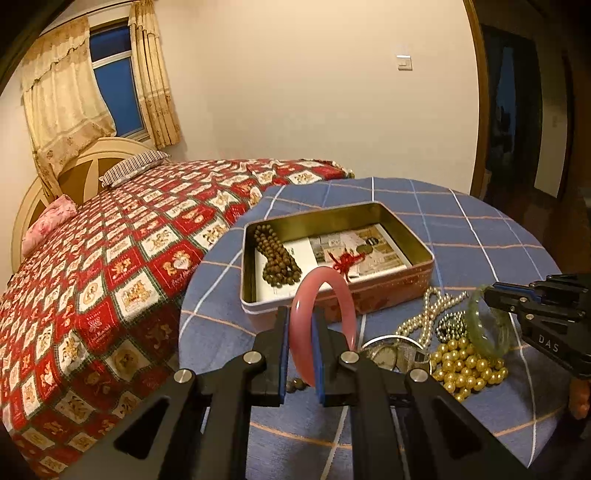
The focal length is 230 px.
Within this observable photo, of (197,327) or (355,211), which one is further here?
(355,211)

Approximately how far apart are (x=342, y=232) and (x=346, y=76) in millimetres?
1370

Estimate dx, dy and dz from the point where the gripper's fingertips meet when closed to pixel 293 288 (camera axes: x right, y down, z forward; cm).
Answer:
(-0.5, 0.6, 13.5)

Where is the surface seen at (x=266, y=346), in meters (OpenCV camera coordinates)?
(-0.012, 0.037, 0.085)

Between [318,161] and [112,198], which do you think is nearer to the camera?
[318,161]

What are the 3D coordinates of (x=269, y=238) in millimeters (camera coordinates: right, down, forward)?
(-39, -22, 306)

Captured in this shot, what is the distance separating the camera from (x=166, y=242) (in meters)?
0.396

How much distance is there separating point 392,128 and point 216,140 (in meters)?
1.888

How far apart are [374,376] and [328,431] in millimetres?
111

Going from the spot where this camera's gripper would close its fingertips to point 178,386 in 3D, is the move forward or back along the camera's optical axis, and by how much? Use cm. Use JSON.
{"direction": "back", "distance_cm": 7.5}

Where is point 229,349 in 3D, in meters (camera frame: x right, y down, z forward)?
(-0.065, 0.091, 0.197)

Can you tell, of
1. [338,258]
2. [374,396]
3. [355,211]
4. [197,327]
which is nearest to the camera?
[374,396]

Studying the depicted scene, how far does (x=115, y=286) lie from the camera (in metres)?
0.312

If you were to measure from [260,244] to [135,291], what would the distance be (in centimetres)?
23.5

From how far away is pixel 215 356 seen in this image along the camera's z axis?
7.53 inches

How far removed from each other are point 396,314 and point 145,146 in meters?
2.307

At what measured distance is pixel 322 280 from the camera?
0.431 feet

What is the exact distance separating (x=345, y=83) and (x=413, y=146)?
1.965ft

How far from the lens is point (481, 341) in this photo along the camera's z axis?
0.429 ft

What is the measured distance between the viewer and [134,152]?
1.515 m

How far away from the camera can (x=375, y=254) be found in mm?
294

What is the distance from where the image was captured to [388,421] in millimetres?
44

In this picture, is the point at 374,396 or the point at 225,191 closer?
the point at 374,396

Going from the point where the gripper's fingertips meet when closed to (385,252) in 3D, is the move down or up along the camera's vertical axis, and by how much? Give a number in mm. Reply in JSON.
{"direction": "up", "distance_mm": 38}

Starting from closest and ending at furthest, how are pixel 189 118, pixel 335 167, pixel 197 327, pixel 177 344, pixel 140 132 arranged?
pixel 197 327 < pixel 177 344 < pixel 335 167 < pixel 140 132 < pixel 189 118

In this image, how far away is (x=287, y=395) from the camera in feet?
0.517

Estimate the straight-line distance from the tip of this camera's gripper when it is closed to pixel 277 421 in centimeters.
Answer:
9.3
